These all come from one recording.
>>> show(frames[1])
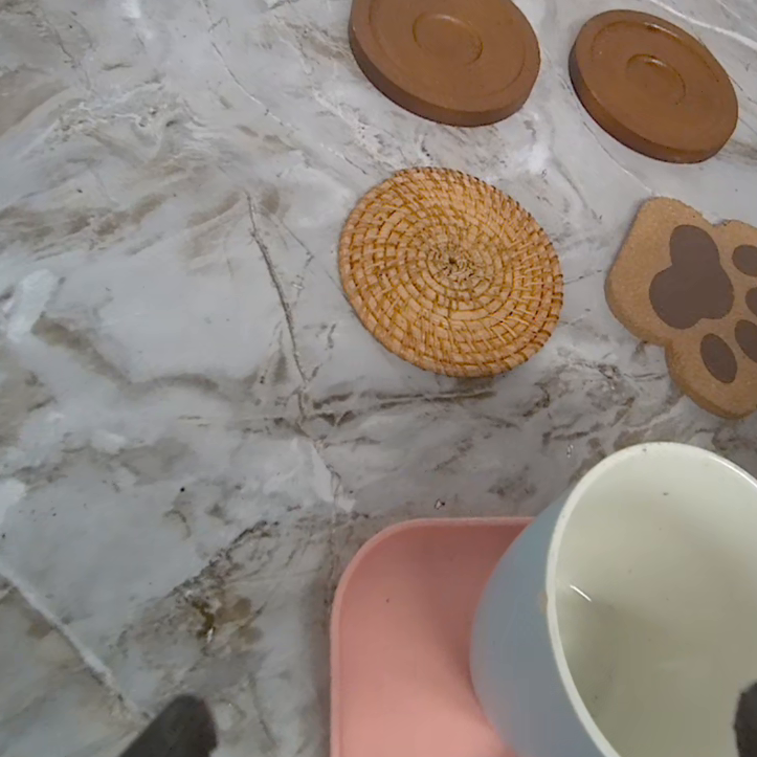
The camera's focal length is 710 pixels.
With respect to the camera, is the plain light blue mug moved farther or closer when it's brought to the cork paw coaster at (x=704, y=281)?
Farther.
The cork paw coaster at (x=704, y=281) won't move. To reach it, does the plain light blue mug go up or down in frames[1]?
Up.
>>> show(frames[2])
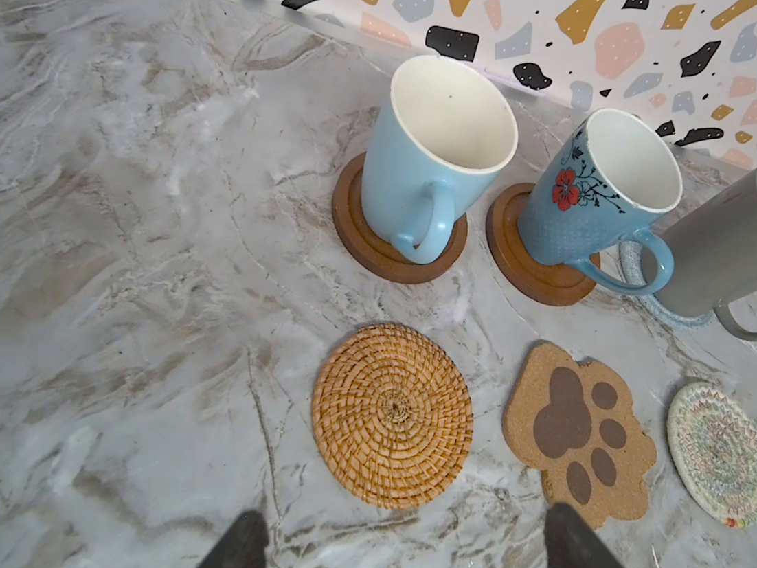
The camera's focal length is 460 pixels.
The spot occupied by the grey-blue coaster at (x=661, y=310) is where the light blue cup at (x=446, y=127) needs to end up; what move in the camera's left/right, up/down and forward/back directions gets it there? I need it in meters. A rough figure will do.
Right: 0.21 m, down: 0.12 m and forward: 0.11 m.
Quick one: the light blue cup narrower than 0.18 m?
Yes.
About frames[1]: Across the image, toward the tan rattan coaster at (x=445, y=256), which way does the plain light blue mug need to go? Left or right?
Left.
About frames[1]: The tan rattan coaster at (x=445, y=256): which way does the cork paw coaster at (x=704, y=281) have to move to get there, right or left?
Left.
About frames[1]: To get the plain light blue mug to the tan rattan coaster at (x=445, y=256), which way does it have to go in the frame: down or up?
Up.
